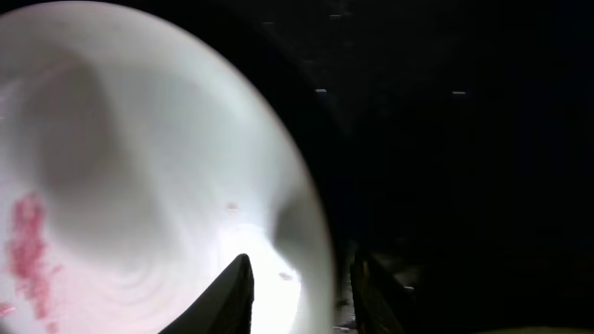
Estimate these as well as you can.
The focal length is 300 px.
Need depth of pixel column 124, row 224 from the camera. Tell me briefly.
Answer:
I'd say 0.124 metres.
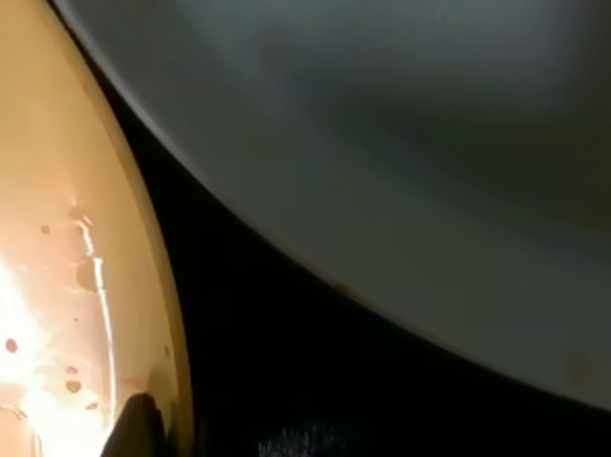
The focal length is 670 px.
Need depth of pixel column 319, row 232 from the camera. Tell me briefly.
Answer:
I'd say 0.083 metres.
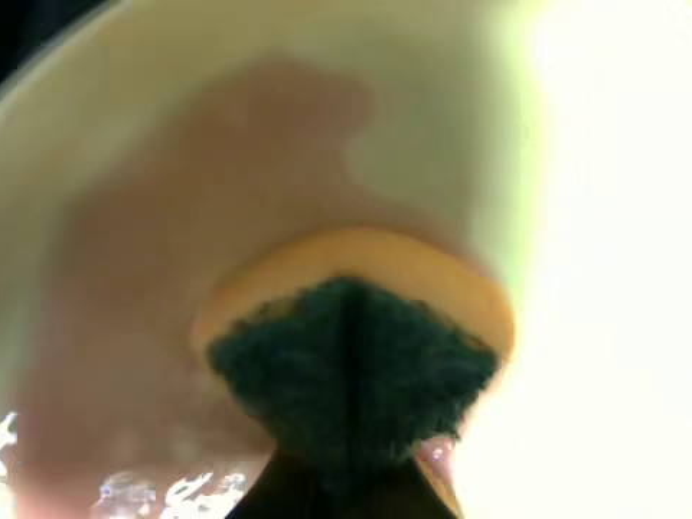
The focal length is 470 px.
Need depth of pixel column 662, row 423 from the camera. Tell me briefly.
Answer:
I'd say 0.117 metres.
